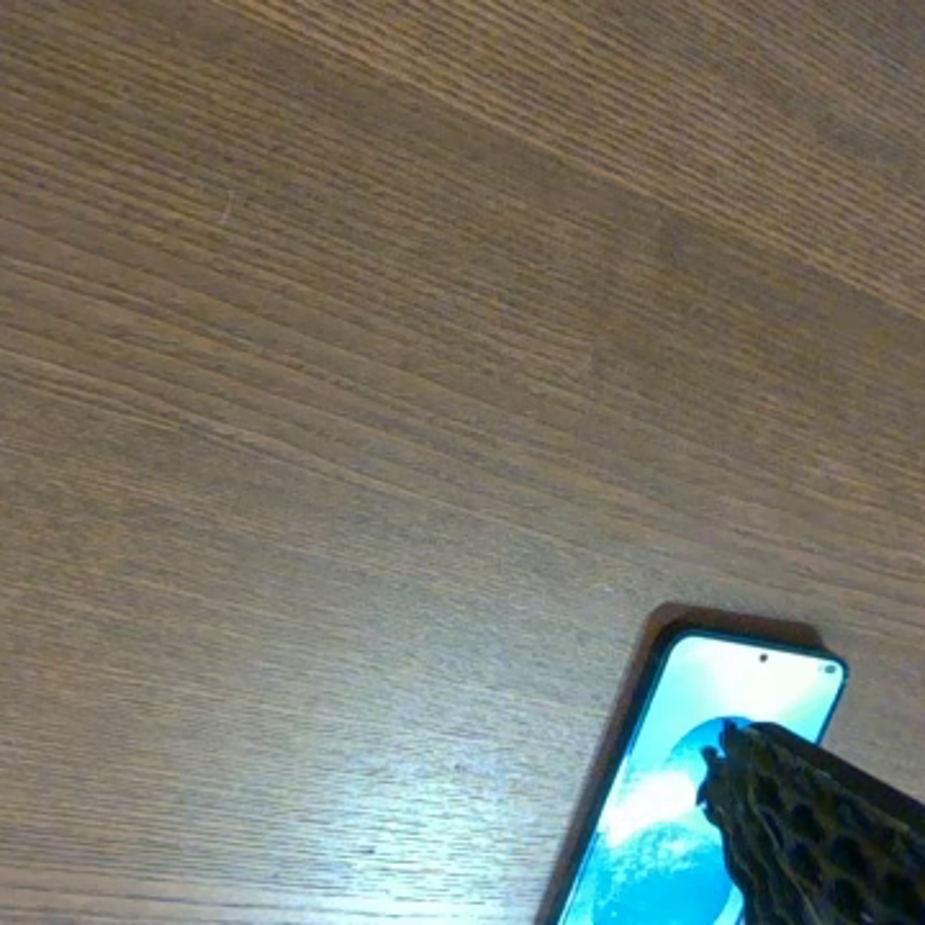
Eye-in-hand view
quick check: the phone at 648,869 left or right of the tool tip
right
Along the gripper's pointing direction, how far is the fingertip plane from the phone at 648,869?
5.3 in
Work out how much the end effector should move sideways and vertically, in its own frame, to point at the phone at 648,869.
right: 4.3 in and down: 7.6 in
